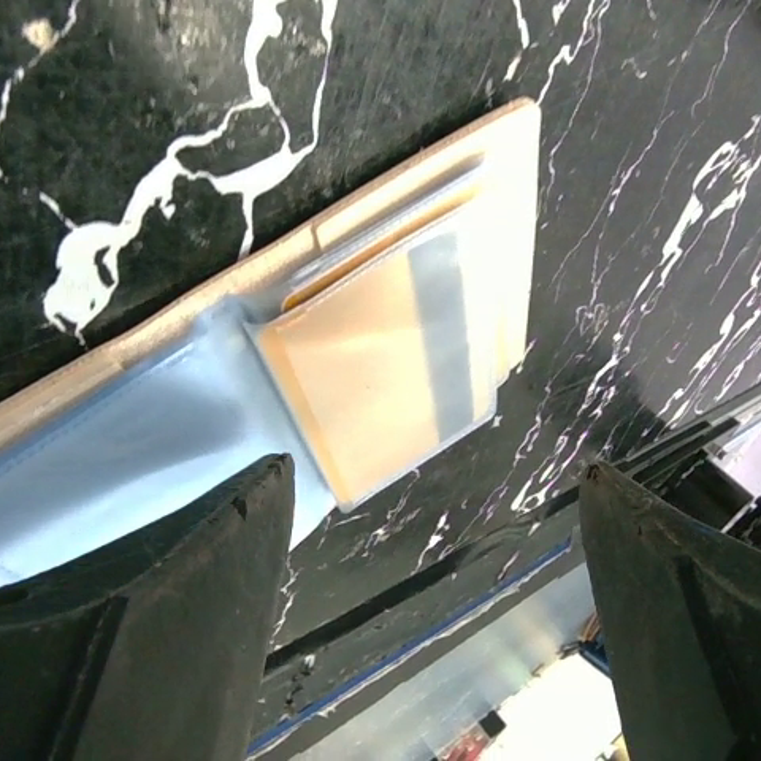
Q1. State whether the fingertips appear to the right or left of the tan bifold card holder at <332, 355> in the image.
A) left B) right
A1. B) right

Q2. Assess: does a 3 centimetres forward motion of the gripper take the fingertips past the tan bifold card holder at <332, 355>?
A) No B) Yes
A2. B) Yes

